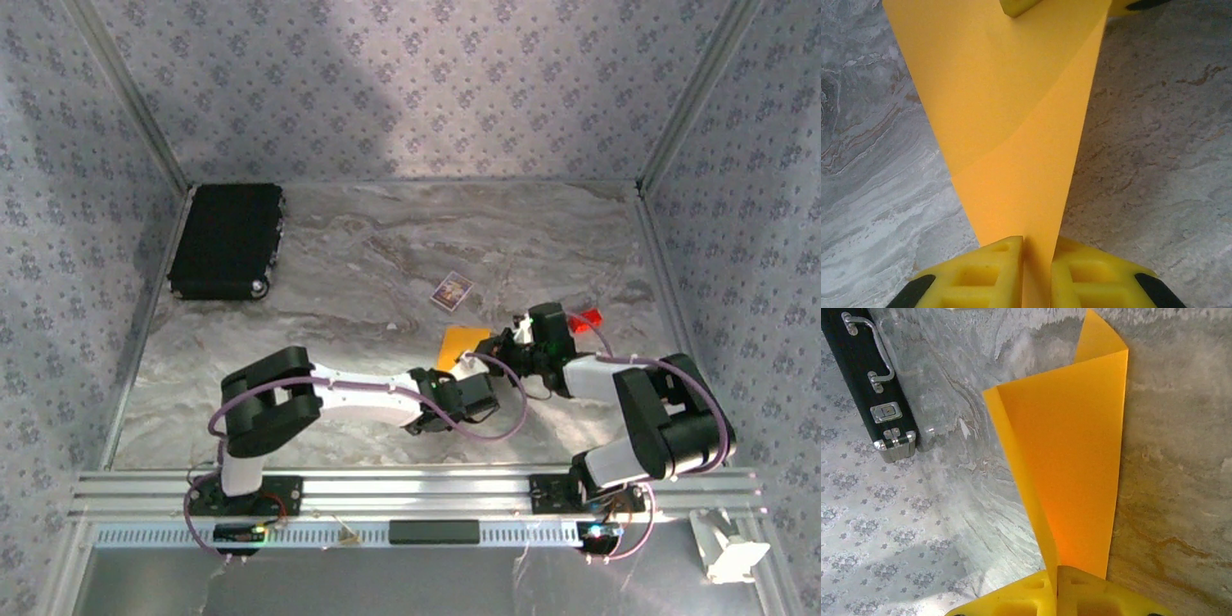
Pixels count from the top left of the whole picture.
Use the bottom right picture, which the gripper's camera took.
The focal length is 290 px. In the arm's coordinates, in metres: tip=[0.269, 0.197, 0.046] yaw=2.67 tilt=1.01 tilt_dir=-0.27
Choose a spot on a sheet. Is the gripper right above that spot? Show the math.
Sheet: at (1075, 457)
Going straight down, the gripper lands at: (1129, 539)
Gap right in the picture ≈ -0.016 m
Gap up in the picture ≈ 0.033 m
Picture right, in the arm's axes = (cos(yaw), sin(yaw)) = (cos(2.67), sin(2.67)) = (-0.891, 0.454)
Picture up, in the arm's axes = (-sin(yaw), cos(yaw)) = (-0.454, -0.891)
Move = gap right * picture right + gap up * picture up = -0.016 * (-0.891, 0.454) + 0.033 * (-0.454, -0.891) = (-0.001, -0.037) m
Goal = tip + move = (0.269, 0.197) + (-0.001, -0.037) = (0.268, 0.160) m
Length of the move = sqrt((-0.001)^2 + (-0.037)^2) = 0.037 m
Lined up (within 0.02 m)? 0.037 >= 0.02, so no
